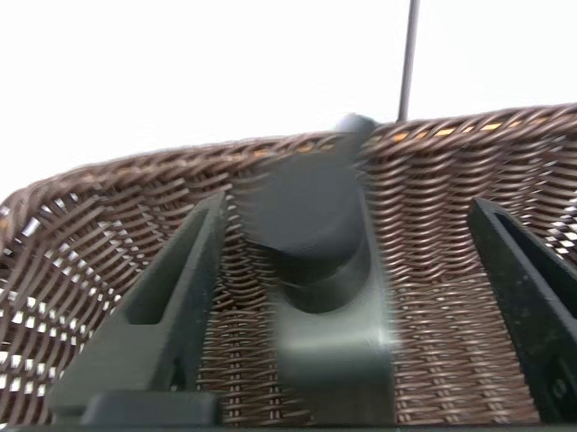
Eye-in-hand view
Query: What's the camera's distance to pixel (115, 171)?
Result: 17.7 cm.
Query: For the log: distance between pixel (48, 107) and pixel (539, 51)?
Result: 20.7 cm.
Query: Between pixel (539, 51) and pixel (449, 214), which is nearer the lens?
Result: Pixel (539, 51).
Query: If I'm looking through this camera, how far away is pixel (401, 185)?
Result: 18.2 cm.
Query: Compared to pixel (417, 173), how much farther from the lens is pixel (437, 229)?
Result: 2.7 cm.
